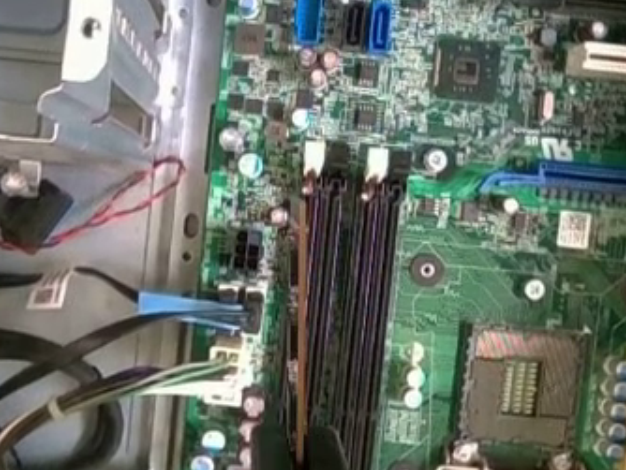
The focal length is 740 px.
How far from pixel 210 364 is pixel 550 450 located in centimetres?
13.0

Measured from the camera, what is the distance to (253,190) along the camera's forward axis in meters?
0.261

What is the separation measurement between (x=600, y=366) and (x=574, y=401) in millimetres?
16

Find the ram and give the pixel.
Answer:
(297,326)

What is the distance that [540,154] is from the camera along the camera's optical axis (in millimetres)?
271

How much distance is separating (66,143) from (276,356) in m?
0.144

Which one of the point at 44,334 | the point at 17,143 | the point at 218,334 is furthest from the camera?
the point at 44,334

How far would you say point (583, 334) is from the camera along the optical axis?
0.903ft

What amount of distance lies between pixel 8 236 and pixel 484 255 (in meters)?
0.162

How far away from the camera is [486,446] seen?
27.4 centimetres

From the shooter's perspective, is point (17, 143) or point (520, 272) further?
point (520, 272)

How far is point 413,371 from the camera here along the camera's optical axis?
10.63 inches

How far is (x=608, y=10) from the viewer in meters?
0.261

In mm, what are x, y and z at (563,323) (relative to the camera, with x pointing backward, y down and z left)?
(-276, 32, -89)

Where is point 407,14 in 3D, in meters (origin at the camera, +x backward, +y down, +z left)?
(-0.264, -0.078, -0.033)

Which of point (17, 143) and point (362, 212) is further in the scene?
point (362, 212)

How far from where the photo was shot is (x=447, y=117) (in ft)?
0.876

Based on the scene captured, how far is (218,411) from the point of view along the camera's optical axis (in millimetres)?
261
